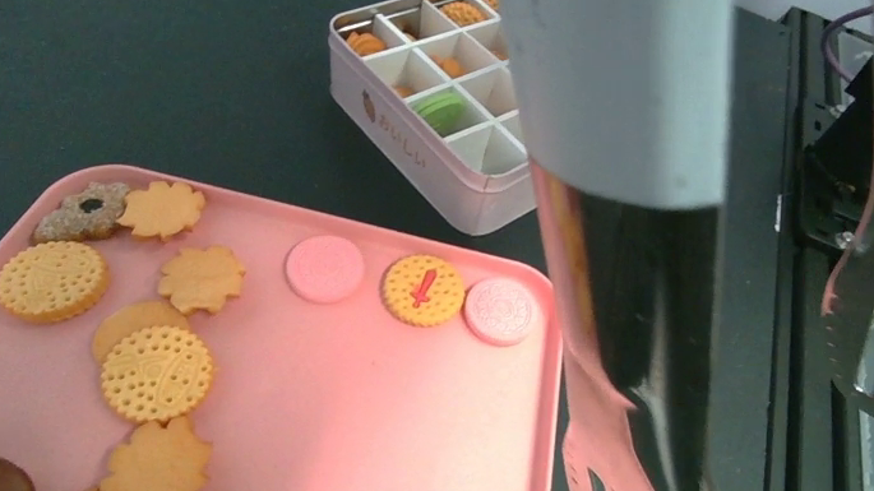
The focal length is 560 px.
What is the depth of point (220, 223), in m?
0.328
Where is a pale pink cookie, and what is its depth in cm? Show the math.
Position in the image: (324, 260)
Edges: (286, 269), (364, 269)
Apparent size = 364 - 286 = 78 px
Real size ~ 4.4 cm
Depth = focal length * real size / apparent size = 560 * 4.4 / 78 = 31.6 cm
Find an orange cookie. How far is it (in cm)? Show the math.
Position in the image: (422, 282)
Edges: (383, 290), (463, 290)
Apparent size = 463 - 383 = 80 px
Real size ~ 4.7 cm
Depth = focal length * real size / apparent size = 560 * 4.7 / 80 = 32.9 cm
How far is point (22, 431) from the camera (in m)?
0.247
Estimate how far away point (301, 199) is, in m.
0.357
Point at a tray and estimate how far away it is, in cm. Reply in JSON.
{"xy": [378, 420], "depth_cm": 28.4}
